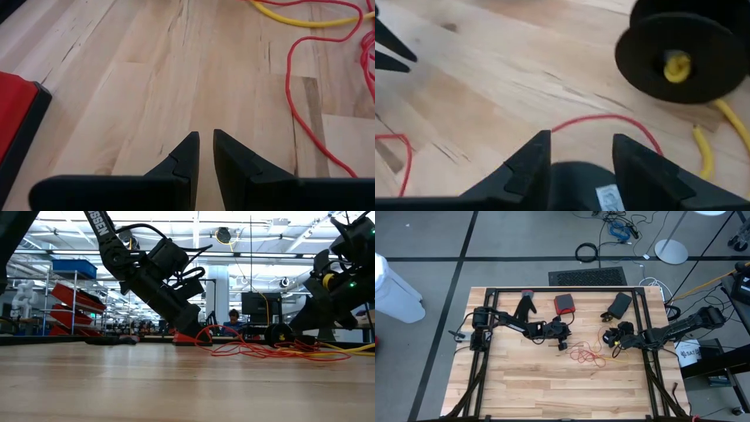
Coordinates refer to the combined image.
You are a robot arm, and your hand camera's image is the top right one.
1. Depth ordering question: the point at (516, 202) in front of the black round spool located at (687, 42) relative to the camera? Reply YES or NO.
YES
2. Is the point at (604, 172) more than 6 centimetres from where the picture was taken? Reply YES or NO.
YES
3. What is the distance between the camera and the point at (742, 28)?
13.7 centimetres
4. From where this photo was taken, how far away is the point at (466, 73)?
24.0 centimetres
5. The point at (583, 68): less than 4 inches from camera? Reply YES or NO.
NO
